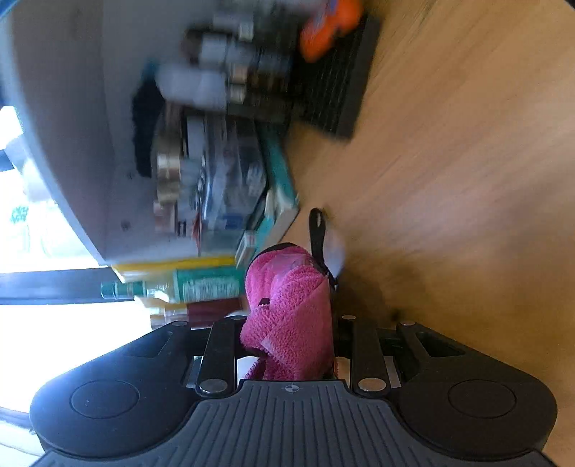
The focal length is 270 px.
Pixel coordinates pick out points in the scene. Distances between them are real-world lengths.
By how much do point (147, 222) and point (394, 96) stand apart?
13.57 inches

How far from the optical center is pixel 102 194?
0.279 metres

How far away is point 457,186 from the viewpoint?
10.8 cm

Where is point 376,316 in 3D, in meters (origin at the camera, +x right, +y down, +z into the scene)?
(0.056, 0.045, 0.172)

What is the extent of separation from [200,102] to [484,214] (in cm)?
23.3

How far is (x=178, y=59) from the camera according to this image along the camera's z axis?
18.5 centimetres

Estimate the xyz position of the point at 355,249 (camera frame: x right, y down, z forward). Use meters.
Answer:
(0.045, 0.000, 0.192)

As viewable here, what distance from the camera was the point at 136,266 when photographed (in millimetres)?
333

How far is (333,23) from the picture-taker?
135 mm

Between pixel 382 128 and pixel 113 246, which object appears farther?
pixel 113 246

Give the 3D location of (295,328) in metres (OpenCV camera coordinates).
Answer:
(0.000, 0.025, 0.084)

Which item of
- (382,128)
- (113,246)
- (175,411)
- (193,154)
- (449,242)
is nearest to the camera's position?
(175,411)

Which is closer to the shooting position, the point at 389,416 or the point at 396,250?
the point at 389,416

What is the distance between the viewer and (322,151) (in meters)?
0.224

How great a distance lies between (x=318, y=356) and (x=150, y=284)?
0.332 m

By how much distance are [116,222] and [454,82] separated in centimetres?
40.5

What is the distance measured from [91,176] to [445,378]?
34.0 centimetres

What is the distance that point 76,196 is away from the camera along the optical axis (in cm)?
19.0

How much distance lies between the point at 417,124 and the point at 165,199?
0.861 feet

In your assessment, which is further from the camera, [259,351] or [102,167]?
[102,167]

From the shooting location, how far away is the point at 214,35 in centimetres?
17.3

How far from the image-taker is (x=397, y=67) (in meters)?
0.128

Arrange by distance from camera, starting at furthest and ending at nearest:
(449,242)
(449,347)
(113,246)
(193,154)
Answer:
(113,246) → (193,154) → (449,242) → (449,347)
